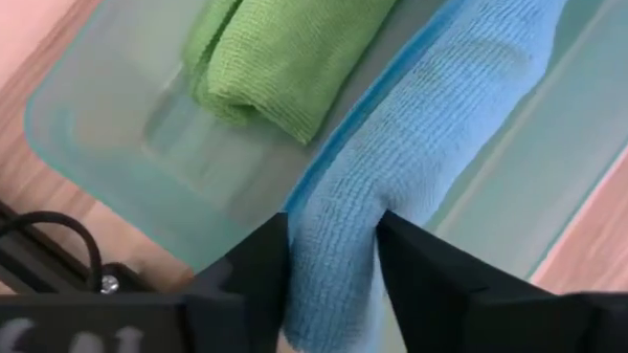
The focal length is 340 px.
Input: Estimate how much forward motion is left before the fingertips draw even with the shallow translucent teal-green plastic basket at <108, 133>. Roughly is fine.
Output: 8 cm
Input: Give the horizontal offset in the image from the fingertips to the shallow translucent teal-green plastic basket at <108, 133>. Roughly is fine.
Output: left by 11 cm
